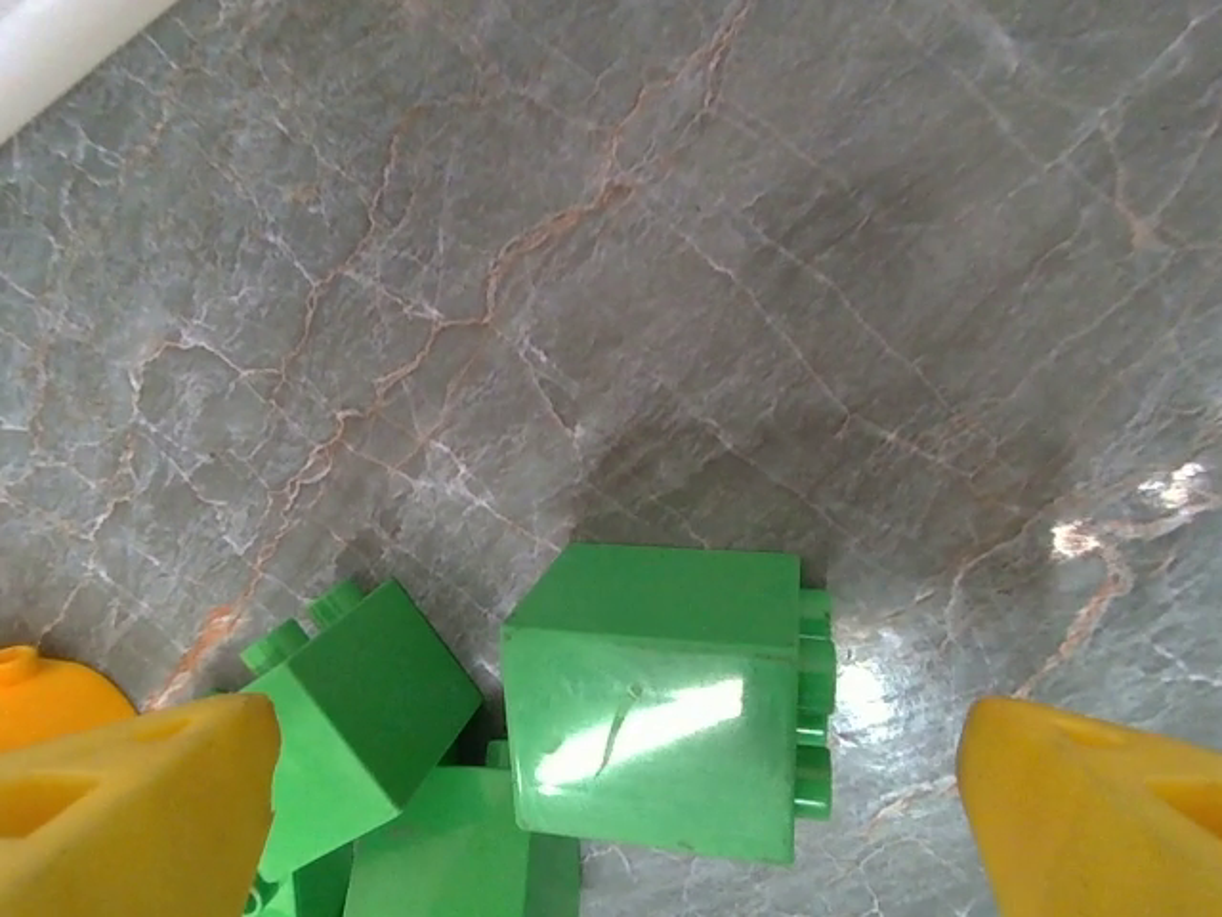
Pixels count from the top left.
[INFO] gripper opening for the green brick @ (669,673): 1.7 in
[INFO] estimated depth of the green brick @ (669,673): 3.7 in
